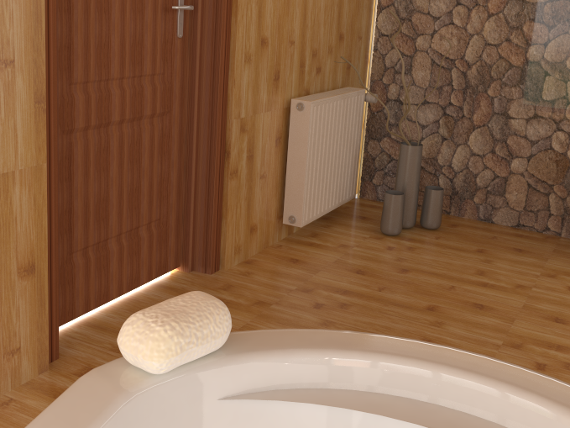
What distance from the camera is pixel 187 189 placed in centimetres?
306

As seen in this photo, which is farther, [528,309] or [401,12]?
[401,12]

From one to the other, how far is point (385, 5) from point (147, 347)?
3532 millimetres

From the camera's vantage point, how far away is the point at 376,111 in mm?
4290

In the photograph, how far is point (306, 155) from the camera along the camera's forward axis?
135 inches

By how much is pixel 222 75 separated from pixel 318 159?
0.81 m

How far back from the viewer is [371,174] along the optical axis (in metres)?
4.40

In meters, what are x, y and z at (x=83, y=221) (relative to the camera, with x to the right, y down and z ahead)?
(-0.70, 0.03, 2.56)

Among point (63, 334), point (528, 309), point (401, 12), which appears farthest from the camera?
point (401, 12)

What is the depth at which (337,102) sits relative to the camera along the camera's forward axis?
3.62 meters

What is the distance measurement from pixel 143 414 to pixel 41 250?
1.36m

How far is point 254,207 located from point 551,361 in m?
1.39

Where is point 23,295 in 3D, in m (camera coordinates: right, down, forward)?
(-0.76, 0.24, 2.15)

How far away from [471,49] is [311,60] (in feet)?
3.18

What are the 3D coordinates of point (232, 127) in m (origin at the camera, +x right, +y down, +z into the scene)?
(-0.22, -0.35, 3.02)

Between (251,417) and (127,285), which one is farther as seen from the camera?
(127,285)

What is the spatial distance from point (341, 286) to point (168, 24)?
127 centimetres

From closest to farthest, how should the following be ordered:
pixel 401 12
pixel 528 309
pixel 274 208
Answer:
pixel 528 309 < pixel 274 208 < pixel 401 12

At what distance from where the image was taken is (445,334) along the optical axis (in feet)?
9.07

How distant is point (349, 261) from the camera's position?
3432mm

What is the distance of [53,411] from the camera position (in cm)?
91

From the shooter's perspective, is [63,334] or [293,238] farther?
[293,238]

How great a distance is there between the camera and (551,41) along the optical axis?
149 inches
